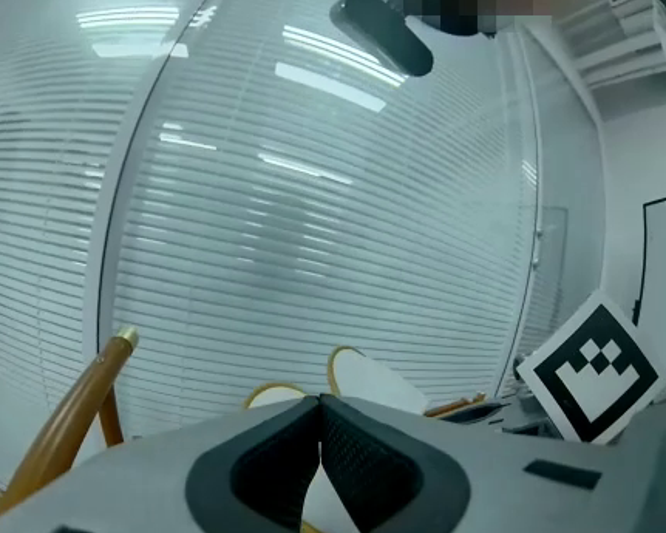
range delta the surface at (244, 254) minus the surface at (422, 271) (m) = -0.126
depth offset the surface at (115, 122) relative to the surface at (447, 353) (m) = -0.284
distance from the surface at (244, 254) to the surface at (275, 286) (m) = 0.081
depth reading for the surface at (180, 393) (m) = 0.361
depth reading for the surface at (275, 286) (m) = 0.415
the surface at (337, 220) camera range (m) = 0.446
